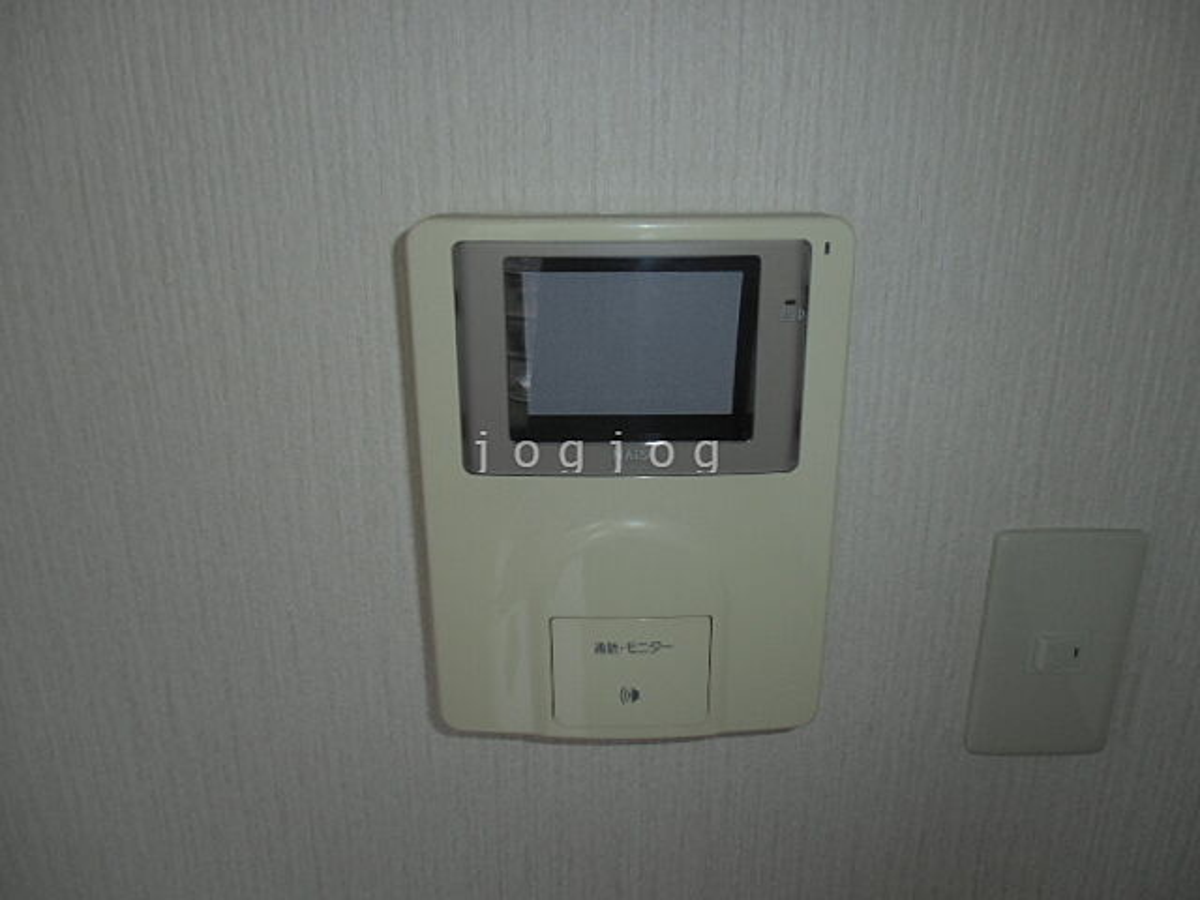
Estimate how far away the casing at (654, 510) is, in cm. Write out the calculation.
Edges: (624, 215), (624, 741)
Physical span: about 22.5 cm
Span in the image = 741 - 215 = 526 px
Focal length: about 830 px
Depth = focal length * physical span / span in the image = 830 * 22.5 / 526 = 35.5 cm
